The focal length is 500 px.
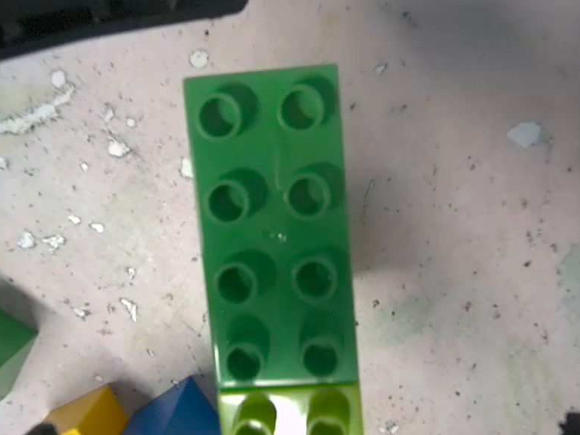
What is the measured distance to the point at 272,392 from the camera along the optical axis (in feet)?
0.374

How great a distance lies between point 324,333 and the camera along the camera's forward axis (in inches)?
4.28

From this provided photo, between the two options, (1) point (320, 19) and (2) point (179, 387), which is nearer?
(1) point (320, 19)

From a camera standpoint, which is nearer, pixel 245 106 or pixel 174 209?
pixel 245 106

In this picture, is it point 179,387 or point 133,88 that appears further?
point 179,387

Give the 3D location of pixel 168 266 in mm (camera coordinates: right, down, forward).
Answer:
(-50, 18, 215)

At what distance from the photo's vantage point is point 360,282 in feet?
0.691

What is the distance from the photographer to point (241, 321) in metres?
0.110

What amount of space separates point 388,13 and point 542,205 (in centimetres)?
9.3

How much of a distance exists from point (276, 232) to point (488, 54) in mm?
128

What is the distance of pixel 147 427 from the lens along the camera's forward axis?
0.682 feet

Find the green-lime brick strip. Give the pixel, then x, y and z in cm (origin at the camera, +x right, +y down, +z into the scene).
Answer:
(273, 225), at (-0.3, 0.1, 10.5)

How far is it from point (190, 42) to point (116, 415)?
0.488 ft

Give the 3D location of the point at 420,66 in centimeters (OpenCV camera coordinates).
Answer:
(5.1, -5.5, 18.8)

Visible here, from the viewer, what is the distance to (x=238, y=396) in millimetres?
115

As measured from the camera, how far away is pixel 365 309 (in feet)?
0.699

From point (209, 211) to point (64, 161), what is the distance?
0.431 feet

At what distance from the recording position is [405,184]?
0.200 metres
